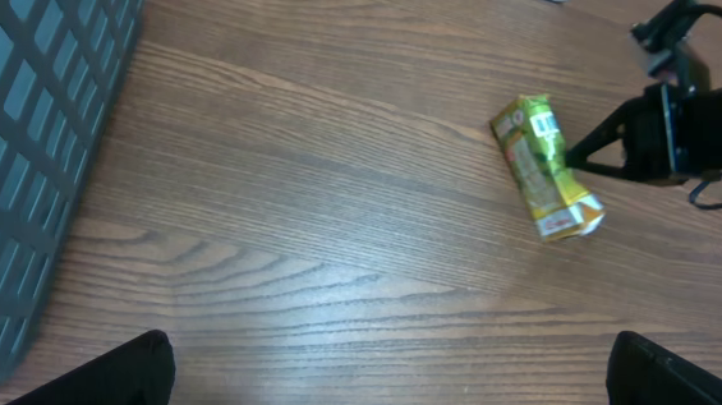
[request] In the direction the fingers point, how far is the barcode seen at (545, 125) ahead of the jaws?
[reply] 30.8 cm
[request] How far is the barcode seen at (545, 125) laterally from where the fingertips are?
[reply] 15.0 cm right
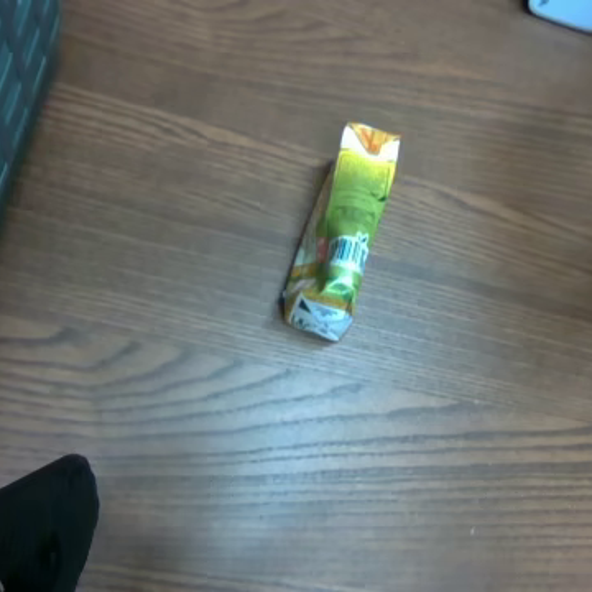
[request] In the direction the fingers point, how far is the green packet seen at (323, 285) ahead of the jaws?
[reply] 21.0 cm
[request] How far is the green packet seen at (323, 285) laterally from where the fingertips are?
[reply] 2.5 cm left
